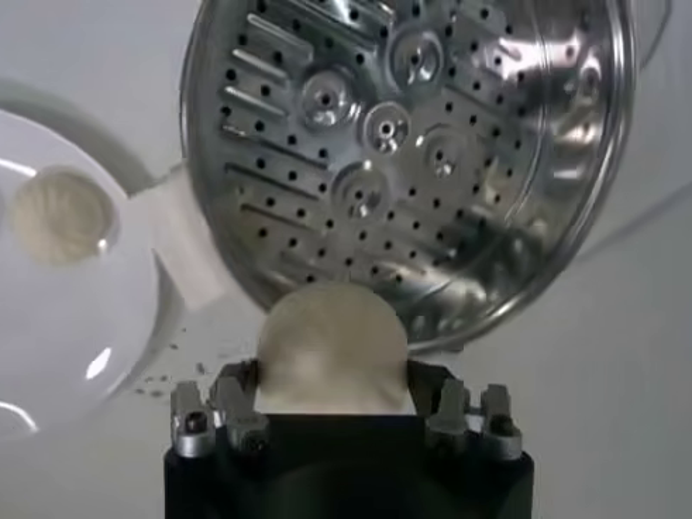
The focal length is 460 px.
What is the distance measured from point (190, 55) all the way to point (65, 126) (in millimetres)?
202

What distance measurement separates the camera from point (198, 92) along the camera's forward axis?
285 millimetres

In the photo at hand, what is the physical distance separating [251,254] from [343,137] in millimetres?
108

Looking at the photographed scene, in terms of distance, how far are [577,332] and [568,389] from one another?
10.1cm

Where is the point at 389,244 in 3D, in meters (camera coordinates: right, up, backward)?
(0.034, 0.012, -0.373)

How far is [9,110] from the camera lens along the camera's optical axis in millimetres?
371

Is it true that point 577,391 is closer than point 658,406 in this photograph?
Yes

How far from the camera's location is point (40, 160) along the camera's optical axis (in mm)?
381

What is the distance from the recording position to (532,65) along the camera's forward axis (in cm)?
36.4

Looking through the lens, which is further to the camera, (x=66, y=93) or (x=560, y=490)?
(x=560, y=490)

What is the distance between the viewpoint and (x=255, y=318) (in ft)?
1.688

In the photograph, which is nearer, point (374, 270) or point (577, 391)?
point (374, 270)

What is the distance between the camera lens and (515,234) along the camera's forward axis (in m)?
0.384

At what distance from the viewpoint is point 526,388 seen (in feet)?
2.285

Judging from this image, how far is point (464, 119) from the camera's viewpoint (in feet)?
1.184

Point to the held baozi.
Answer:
(329,349)

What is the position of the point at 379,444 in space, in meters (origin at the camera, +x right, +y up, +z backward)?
(0.011, -0.060, -0.151)

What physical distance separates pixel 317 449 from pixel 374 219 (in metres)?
0.237
